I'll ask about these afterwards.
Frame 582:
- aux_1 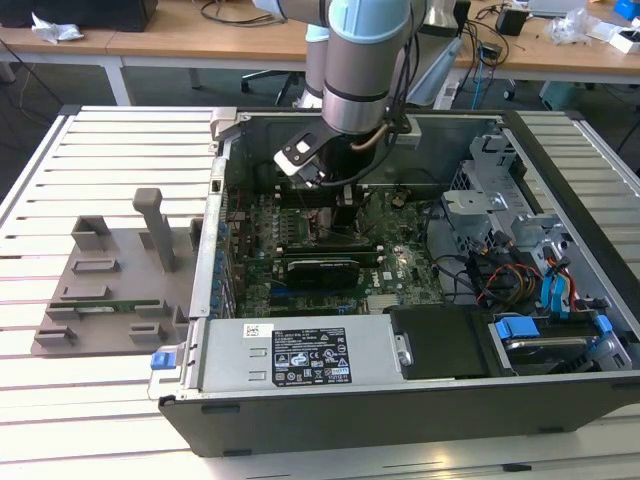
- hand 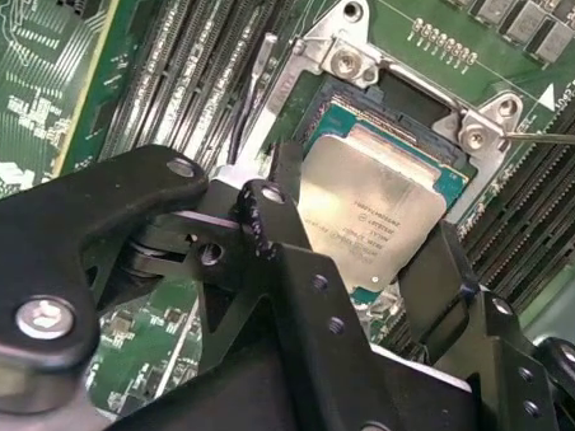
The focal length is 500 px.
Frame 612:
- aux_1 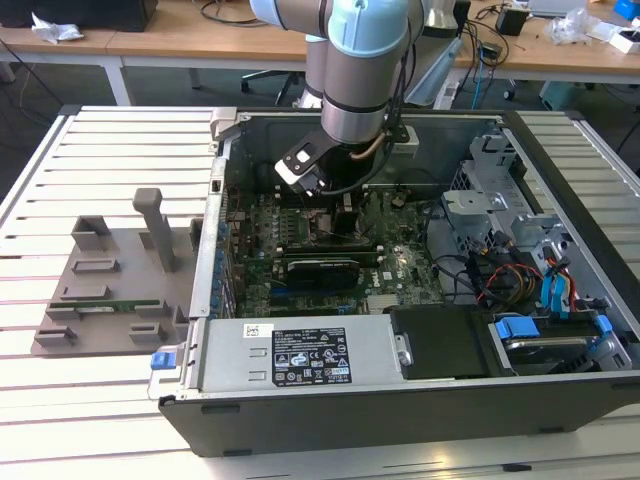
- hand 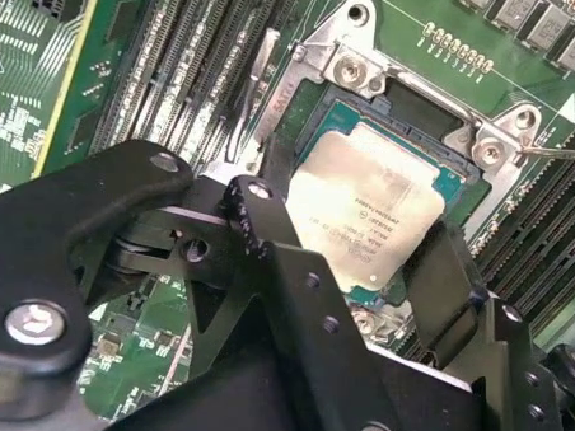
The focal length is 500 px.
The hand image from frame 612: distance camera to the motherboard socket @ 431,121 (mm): 144
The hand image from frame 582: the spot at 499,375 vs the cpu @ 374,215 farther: cpu @ 374,215
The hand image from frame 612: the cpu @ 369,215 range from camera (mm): 143
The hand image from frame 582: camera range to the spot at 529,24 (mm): 137
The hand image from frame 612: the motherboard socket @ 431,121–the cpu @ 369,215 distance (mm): 33
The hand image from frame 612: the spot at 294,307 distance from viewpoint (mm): 77
